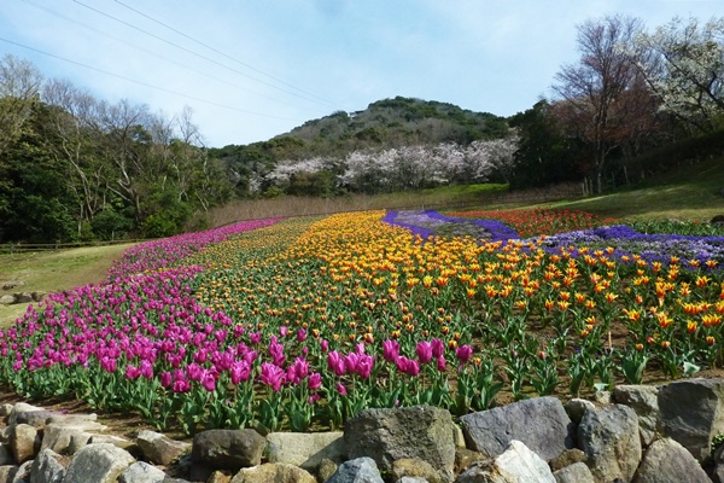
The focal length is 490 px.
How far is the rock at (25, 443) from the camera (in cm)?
430.9
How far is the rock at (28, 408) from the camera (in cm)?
500.0
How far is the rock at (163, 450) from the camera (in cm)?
348.6
